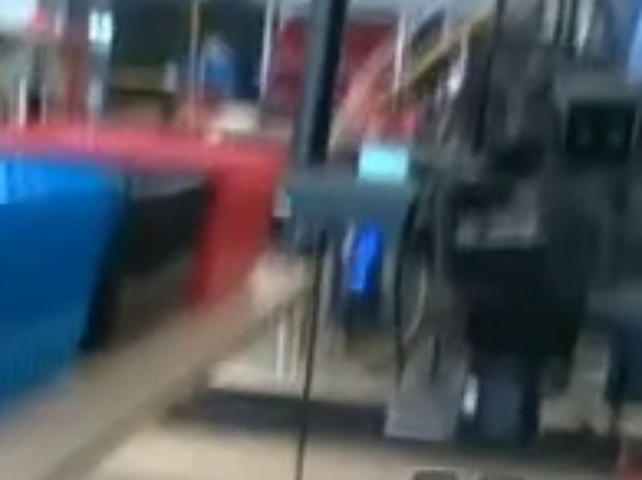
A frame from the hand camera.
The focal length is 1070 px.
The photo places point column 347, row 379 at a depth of 79.7 centimetres.
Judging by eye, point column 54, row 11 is 393.4 centimetres from the camera.
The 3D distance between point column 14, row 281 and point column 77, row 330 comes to 7.1 centimetres.
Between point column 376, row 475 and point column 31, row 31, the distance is 352.4 centimetres.
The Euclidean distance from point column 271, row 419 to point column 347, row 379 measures 6.4 centimetres.
